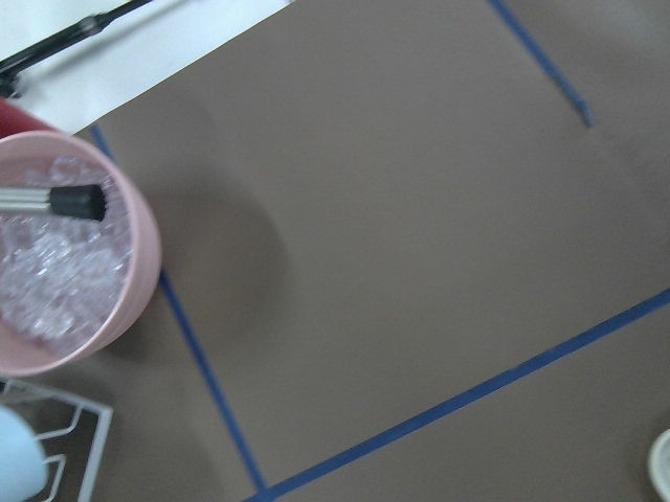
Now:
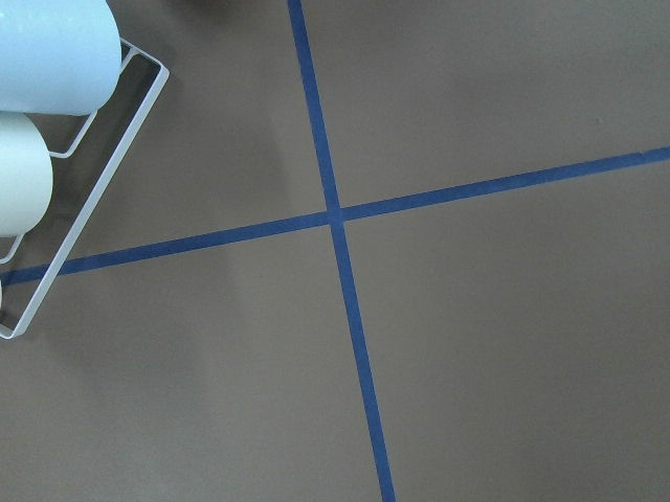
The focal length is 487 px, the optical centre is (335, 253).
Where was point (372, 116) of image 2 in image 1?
[271, 401]
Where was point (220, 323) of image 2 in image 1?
out of view
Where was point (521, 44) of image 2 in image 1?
[376, 301]
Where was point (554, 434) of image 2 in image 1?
out of view
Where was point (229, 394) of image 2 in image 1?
out of view
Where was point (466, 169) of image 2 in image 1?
[363, 424]
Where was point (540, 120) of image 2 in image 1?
[414, 361]
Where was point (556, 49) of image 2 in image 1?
[406, 296]
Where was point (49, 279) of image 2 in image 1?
out of view
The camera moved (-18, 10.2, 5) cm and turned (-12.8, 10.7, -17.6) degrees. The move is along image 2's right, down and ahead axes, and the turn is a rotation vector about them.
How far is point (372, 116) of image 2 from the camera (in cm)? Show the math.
In image 1: (271, 401)
Lens distortion: small
Corrected for the turn = (271, 401) rotated by (12.8, -10.7, 17.6) degrees = (154, 253)
Parallax in x = 154 - 372 = -218 px
Pixels from centre = 154 - 335 = -181 px
Depth = (focal length * move right - pixels from centre * move ahead) / parallax = (487 * (-18) - (-181) * 5) / (-218) = (-8766 - (-905)) / (-218) = -7861 / (-218) = 36.1 cm
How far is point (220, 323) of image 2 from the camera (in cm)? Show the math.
In image 1: out of view, so can't triangulate
Depth ≈ 36.5 cm
